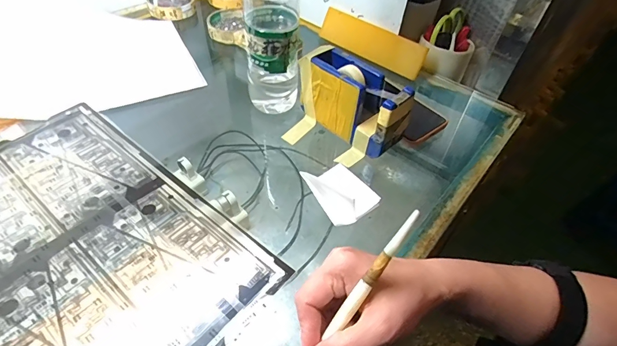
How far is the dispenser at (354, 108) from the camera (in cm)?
42.6
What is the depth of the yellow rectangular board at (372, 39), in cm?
56.7
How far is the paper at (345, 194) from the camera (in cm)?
36.7
